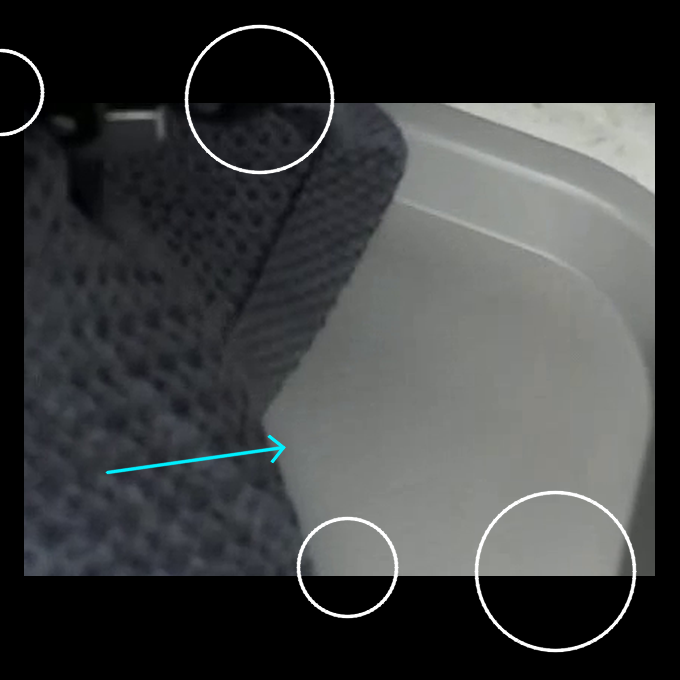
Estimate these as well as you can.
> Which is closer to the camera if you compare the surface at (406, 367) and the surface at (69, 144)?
the surface at (69, 144)
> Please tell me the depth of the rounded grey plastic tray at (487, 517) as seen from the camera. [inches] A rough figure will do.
9 in
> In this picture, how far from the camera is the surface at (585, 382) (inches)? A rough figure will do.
10 in
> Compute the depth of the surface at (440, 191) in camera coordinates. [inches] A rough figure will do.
10 in
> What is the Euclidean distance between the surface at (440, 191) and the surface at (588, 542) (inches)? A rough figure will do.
3 in
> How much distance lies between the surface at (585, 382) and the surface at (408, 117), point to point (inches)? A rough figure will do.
3 in
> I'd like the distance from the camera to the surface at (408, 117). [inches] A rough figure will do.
10 in
